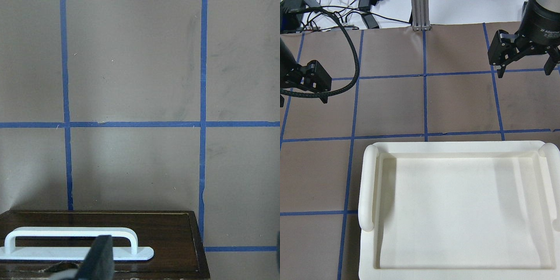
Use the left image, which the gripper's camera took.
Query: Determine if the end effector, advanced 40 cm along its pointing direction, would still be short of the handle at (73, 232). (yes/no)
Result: no
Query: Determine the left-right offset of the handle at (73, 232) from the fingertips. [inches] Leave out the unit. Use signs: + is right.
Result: -5.6
